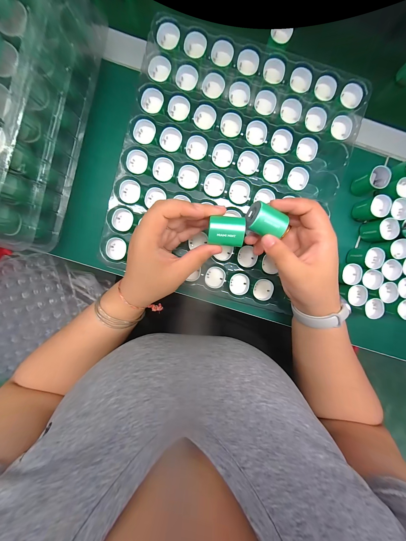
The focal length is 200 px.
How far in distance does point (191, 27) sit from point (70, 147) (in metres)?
0.214

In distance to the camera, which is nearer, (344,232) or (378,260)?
(378,260)

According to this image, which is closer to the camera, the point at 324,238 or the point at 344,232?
the point at 324,238

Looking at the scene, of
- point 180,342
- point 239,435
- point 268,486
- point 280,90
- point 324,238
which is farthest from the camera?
point 280,90

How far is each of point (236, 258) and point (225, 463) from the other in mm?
208

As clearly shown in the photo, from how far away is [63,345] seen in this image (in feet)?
0.857

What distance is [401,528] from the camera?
135mm

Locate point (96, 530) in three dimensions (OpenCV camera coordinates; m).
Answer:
(-0.061, 0.150, 0.114)

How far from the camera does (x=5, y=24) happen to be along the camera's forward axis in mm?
182

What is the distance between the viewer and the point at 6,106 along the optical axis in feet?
0.591

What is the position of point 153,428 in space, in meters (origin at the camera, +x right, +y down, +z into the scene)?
(-0.040, 0.127, 0.158)

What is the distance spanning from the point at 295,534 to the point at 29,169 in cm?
39.1

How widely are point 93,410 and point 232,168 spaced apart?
307 millimetres

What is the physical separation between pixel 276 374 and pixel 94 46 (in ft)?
1.445

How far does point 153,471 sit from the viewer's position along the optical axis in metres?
0.135

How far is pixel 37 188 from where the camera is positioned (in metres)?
0.226

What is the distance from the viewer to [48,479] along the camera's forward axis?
131mm

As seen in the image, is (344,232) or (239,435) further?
(344,232)

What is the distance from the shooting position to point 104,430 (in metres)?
0.157

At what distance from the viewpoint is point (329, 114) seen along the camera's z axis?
257mm

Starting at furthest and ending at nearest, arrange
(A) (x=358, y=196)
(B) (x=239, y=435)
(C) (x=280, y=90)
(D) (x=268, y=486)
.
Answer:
(A) (x=358, y=196), (C) (x=280, y=90), (B) (x=239, y=435), (D) (x=268, y=486)

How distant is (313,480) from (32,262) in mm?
760

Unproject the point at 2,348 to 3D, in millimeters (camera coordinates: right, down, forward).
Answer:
(-623, 242, 614)
